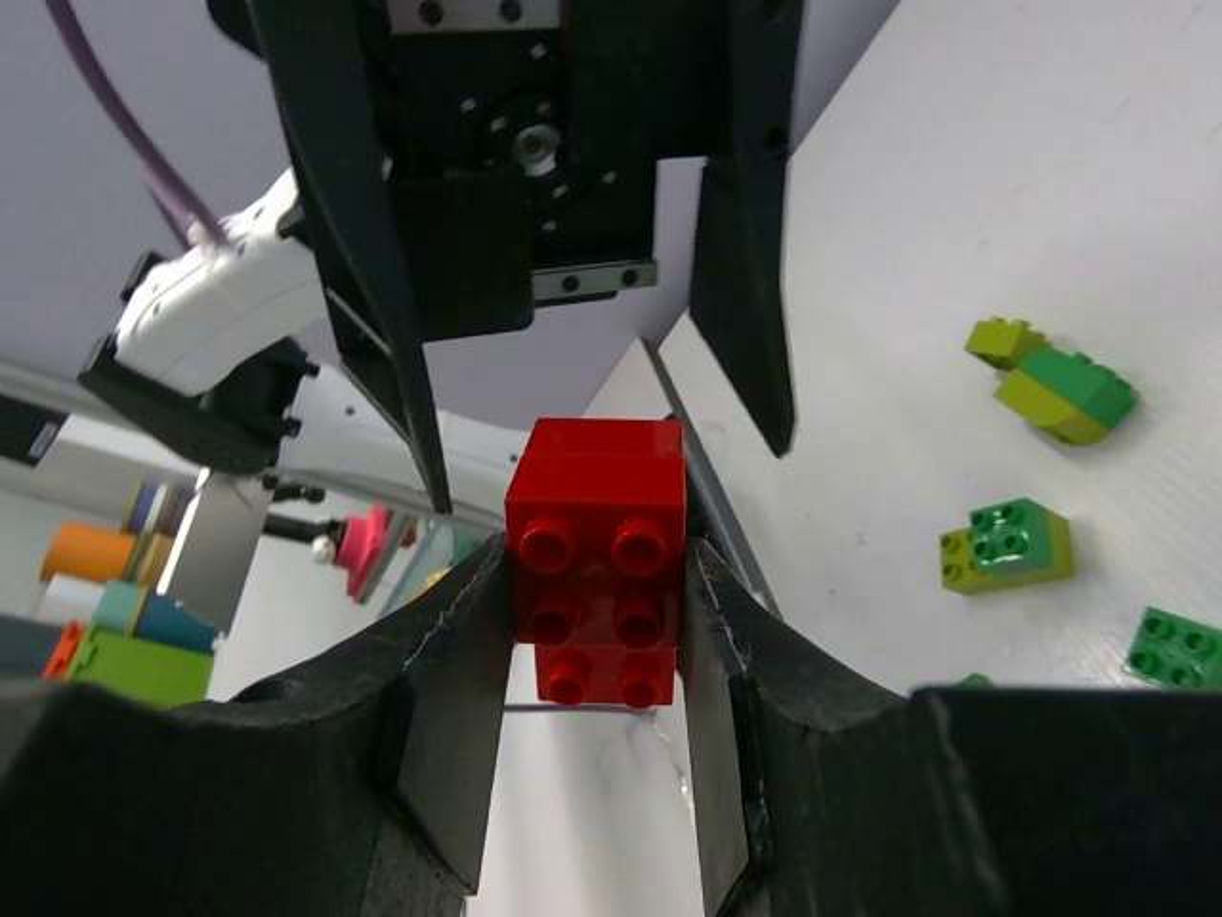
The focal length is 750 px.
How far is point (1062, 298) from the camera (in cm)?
43.0
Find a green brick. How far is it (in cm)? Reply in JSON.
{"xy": [999, 342], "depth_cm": 42.0}
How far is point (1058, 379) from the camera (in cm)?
38.1
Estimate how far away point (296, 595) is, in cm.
186.7
